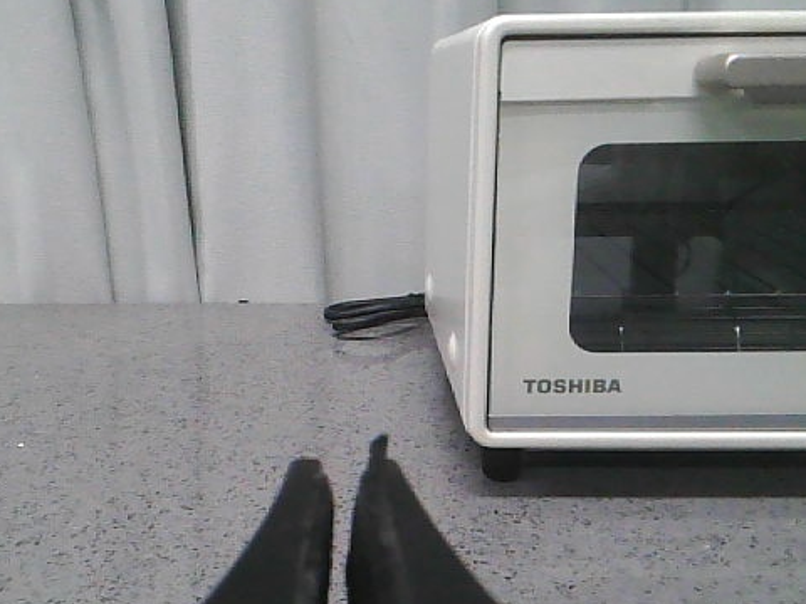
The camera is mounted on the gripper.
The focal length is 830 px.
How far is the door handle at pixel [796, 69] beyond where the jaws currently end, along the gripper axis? 20.0 cm
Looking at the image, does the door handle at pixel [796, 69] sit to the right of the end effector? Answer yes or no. yes
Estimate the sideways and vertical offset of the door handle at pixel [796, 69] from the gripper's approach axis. right 16.1 cm / up 4.0 cm
